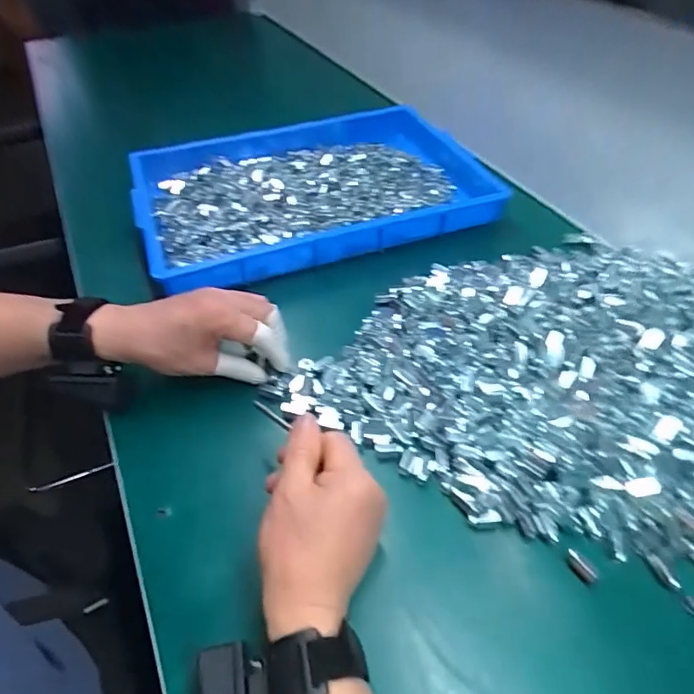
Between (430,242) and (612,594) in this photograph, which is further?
(430,242)

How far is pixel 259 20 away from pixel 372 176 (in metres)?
0.83

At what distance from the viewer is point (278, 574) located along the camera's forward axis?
287mm

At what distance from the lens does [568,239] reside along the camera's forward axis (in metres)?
0.59

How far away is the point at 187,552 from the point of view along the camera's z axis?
36.1 cm

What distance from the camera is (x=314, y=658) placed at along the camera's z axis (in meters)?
0.26

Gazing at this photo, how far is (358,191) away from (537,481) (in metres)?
0.42

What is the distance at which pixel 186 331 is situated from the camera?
0.40m

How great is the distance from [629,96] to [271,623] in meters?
1.29

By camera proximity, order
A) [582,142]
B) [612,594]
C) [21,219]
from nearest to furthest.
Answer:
[612,594]
[21,219]
[582,142]

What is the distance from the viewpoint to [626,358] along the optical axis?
0.39 metres

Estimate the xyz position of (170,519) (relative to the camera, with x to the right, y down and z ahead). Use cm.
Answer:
(-13.4, 13.1, 37.7)

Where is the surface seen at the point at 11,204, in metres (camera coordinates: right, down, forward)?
(-0.690, -0.292, 1.022)

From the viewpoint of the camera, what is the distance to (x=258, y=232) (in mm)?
571

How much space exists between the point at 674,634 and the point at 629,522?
7.0cm

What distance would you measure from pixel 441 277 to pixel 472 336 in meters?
0.10

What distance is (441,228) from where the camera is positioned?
23.77 inches

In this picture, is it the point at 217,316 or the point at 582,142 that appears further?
the point at 582,142

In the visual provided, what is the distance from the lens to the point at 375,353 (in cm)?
45.2

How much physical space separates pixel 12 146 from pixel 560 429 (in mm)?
1093

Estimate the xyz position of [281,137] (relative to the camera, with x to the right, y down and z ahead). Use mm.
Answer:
(-94, -299, 707)

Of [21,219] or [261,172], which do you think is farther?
[21,219]

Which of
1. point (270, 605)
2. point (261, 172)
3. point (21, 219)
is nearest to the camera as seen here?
point (270, 605)
